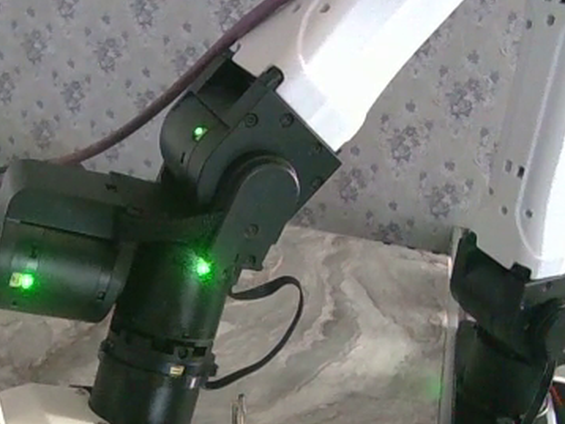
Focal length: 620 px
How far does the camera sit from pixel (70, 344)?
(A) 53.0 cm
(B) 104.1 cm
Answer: A
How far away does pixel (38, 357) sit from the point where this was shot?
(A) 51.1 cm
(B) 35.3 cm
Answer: A
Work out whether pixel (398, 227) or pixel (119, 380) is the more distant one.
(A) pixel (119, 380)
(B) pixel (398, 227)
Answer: B
